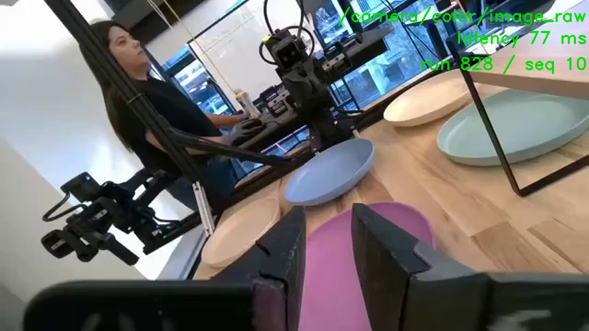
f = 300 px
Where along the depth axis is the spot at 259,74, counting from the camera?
About 324.3 cm from the camera.

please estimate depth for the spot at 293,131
Around 110.2 cm.

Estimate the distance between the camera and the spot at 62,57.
The depth is 271.6 cm.

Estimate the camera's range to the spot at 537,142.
Its depth is about 35.9 cm.

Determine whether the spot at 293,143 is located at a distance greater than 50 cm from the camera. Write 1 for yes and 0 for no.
1

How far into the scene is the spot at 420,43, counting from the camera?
The spot at 420,43 sits about 301.2 cm away.

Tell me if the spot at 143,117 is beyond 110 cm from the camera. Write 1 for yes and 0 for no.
0

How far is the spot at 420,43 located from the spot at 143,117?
Roughly 299.7 cm in a straight line.

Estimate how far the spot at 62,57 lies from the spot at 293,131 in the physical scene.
About 284.0 cm apart.

